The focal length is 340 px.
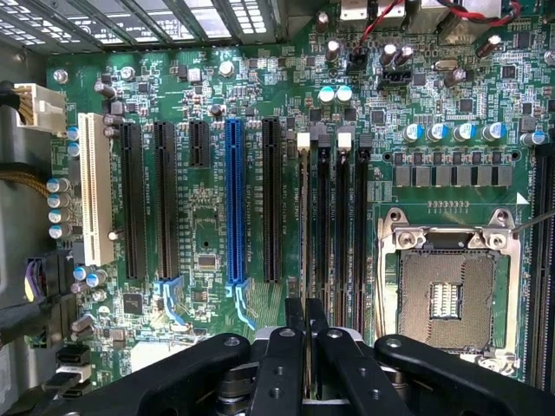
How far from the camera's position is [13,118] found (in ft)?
0.63

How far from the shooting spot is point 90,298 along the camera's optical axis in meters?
0.21

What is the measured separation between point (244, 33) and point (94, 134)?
9.8cm

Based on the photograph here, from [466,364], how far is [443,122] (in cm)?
13.3

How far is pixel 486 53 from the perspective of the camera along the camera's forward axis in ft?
0.57

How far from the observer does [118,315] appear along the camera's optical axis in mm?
211

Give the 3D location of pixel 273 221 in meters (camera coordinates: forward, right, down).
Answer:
(0.189, -0.002, 0.005)

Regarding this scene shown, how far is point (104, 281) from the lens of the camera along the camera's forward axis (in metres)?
0.21

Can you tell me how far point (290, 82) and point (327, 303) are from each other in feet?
0.41

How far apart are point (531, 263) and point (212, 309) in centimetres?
18.0

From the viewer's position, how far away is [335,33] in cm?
18.3

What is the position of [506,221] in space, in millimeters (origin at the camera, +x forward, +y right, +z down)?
(182, 124, 5)

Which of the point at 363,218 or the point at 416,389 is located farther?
the point at 363,218

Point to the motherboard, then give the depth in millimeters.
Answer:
[208, 251], 202 millimeters

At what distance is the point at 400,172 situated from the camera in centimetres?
18.2

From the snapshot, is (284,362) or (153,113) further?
(153,113)

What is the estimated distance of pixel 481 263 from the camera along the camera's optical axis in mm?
184

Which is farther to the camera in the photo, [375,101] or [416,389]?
[375,101]
